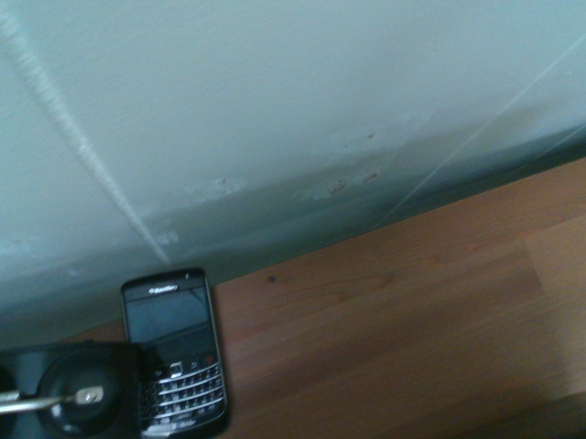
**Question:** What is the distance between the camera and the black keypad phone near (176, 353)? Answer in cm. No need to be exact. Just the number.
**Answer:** 37

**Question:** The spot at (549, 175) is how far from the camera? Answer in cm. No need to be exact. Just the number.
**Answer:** 45

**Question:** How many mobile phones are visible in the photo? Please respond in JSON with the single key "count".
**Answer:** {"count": 1}

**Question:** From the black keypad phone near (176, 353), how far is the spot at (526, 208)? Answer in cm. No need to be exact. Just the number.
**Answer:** 29

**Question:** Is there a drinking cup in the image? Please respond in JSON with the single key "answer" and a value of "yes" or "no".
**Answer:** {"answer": "no"}

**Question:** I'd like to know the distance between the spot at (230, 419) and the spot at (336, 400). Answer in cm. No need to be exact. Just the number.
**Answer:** 7

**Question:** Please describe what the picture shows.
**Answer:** The picture shows a black BlackBerry device with a physical keyboard on a brown wooden surface beside a pale, scuffed wall, with part of a dark mechanical object at the lower left.

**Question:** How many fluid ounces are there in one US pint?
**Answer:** 16 fluid ounces

